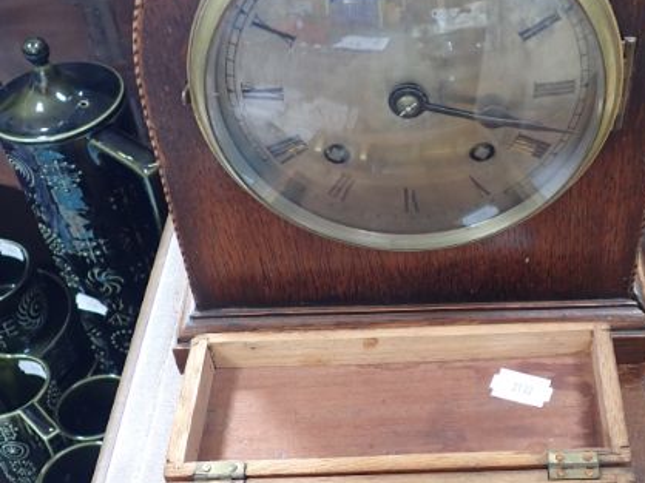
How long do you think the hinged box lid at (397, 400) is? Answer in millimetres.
200
